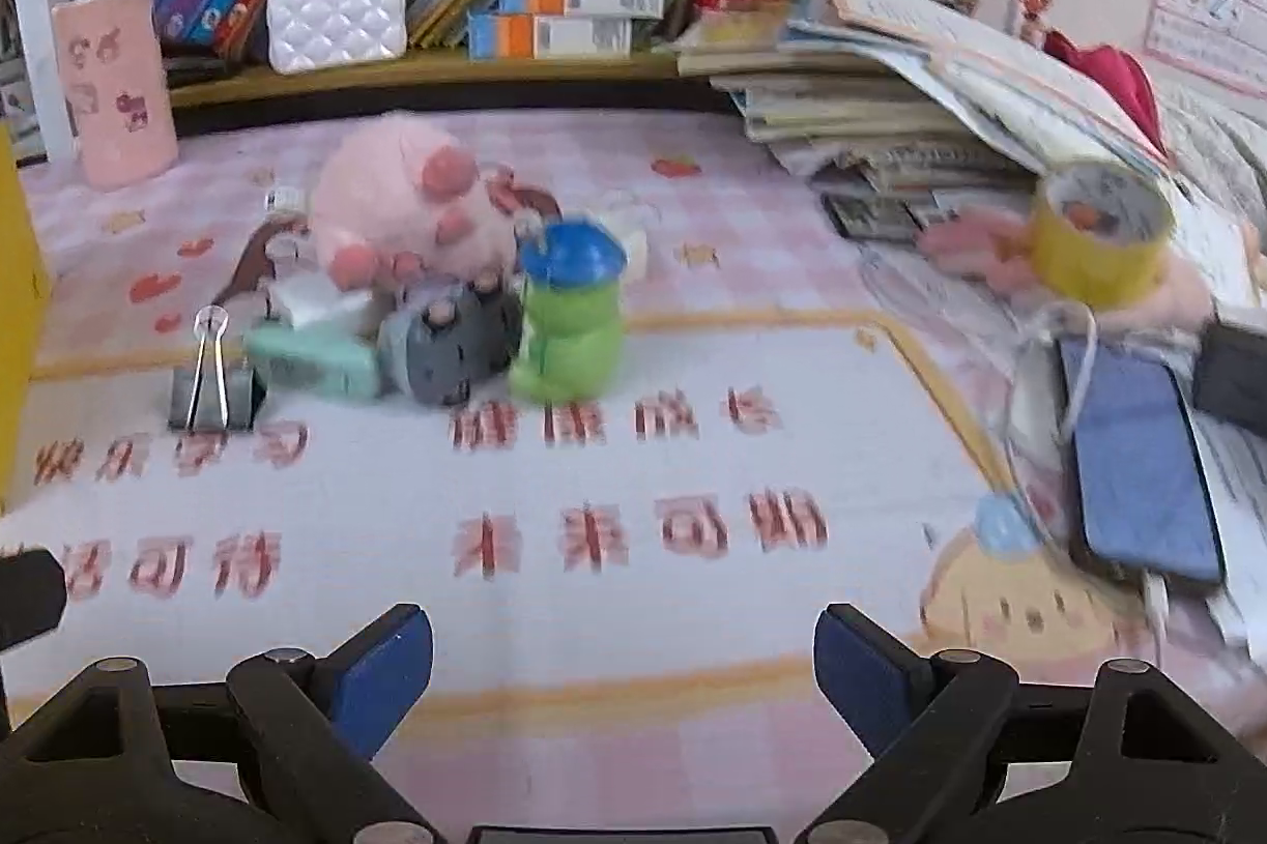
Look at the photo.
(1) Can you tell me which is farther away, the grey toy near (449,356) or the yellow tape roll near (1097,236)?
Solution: The yellow tape roll
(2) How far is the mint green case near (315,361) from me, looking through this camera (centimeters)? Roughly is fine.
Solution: About 31 cm
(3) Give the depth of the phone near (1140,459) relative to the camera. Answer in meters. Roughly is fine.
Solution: About 0.29 m
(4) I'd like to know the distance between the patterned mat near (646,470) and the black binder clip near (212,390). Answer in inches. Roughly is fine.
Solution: About 7 in
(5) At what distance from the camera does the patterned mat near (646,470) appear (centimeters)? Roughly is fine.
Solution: About 30 cm
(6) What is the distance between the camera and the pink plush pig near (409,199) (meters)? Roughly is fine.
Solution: About 0.31 m
